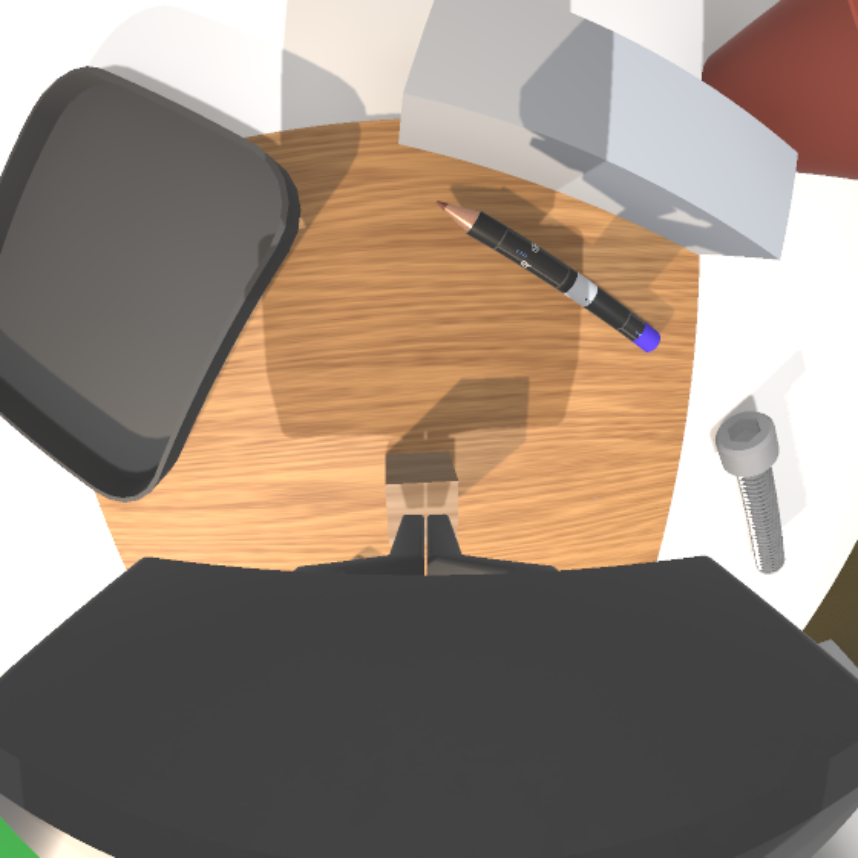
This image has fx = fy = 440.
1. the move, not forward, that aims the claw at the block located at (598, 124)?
right by 4 cm; up by 12 cm
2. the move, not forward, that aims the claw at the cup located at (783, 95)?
right by 12 cm; up by 15 cm
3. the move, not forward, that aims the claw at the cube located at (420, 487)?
left by 0 cm; up by 1 cm
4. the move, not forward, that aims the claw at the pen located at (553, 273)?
right by 4 cm; up by 8 cm
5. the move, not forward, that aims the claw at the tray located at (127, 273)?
left by 11 cm; up by 9 cm
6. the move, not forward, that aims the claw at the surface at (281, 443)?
left by 6 cm; up by 2 cm
